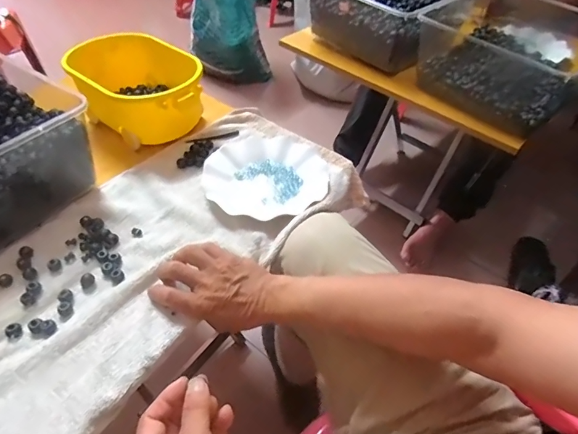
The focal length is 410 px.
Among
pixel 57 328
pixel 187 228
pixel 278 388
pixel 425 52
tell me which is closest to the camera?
pixel 57 328

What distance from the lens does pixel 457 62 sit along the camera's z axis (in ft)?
2.550

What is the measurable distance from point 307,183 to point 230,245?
0.155 meters

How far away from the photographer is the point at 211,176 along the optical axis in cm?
61.9

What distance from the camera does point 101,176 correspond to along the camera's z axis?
2.174 ft

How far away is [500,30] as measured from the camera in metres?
0.960

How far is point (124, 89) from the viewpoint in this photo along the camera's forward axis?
30.34 inches

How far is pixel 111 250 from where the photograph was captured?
1.796 ft

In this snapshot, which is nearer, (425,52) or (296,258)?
(296,258)

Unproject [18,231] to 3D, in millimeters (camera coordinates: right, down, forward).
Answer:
(-349, 19, 545)

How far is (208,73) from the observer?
173.3 cm

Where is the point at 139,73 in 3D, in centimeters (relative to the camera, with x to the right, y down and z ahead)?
(-27.2, -26.1, 76.1)

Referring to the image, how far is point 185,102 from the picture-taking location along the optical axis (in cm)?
63.6

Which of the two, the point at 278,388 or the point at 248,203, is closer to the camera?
the point at 248,203

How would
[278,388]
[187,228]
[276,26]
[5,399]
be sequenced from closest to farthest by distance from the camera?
[5,399] < [187,228] < [278,388] < [276,26]

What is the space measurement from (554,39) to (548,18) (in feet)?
0.316

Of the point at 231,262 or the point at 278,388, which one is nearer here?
the point at 231,262

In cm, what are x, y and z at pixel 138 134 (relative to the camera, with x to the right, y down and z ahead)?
(-23.8, -13.1, 66.2)

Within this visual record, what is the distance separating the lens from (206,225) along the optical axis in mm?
574

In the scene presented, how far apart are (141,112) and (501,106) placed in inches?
24.17

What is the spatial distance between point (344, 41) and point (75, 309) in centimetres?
74.4

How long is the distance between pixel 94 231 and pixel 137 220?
0.055 meters

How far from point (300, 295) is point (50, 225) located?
0.354 meters
